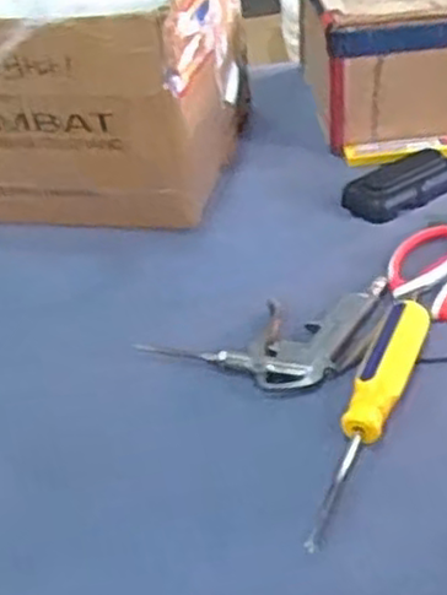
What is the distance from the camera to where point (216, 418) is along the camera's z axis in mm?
585

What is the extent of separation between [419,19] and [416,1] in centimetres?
4.8

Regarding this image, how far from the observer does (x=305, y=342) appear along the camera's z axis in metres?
0.619

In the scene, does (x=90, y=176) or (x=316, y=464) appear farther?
(x=90, y=176)

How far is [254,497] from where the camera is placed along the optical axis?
20.92 inches

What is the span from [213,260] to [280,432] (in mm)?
190

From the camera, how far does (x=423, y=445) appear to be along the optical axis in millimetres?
550

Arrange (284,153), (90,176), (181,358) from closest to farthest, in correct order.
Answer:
(181,358) → (90,176) → (284,153)

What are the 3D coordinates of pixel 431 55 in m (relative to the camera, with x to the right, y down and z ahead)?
(0.186, -0.216, 0.780)

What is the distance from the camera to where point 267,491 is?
1.751ft

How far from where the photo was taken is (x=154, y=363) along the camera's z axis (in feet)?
2.041

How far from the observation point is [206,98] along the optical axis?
0.735 metres

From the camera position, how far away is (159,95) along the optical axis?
2.169 feet

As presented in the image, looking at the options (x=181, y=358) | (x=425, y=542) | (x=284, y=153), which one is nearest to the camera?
(x=425, y=542)

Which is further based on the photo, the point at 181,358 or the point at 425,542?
the point at 181,358

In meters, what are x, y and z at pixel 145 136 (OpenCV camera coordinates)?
(-0.061, -0.127, 0.685)

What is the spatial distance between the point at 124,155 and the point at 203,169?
7.1 cm

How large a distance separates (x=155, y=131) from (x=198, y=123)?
55mm

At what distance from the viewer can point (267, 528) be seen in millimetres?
512

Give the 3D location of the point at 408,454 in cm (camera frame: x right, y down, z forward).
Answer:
(11.3, 9.6, 54.5)

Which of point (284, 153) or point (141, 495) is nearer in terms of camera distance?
point (141, 495)

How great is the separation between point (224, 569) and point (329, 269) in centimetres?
27.7

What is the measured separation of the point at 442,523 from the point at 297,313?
0.634ft
